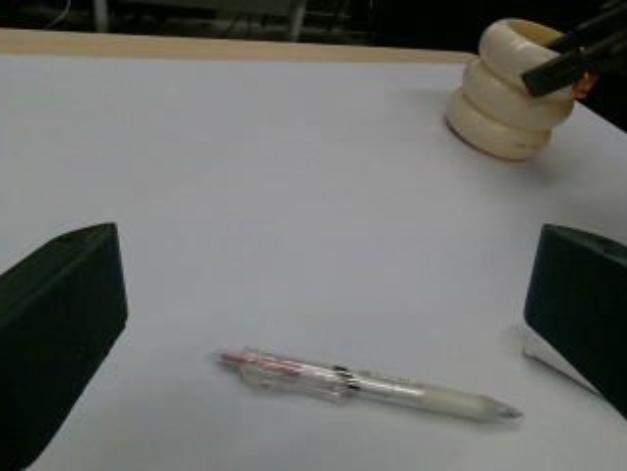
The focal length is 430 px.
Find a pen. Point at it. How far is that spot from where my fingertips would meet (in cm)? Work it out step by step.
Where the fingertips would meet: pixel (335, 243), depth: about 11.2 cm
Pen: pixel (271, 369), depth: about 19.1 cm
Ahead = object depth - fingertip depth = 19.1 - 11.2 = 7.9 cm
Right of the fingertips: about -2.2 cm
Down from the fingertips: about 5.8 cm
Straight-line distance = sqrt(ahead^2 + right^2 + down^2) = sqrt(7.9^2 + (-2.2)^2 + 5.8^2) = 10.0 cm
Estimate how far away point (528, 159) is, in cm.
42.0
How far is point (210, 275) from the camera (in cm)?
22.9
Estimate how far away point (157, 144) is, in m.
0.300
